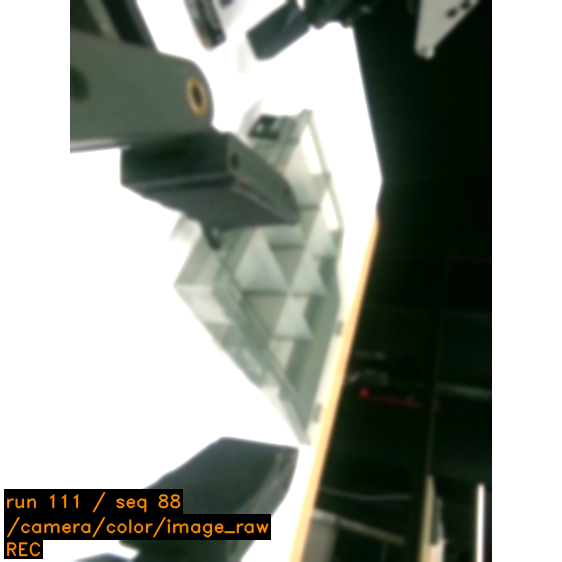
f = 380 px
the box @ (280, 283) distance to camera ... 27.1 cm
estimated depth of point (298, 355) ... 31.8 cm
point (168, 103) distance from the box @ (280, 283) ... 21.1 cm
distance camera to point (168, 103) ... 6.3 cm
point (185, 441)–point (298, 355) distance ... 11.6 cm
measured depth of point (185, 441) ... 23.9 cm
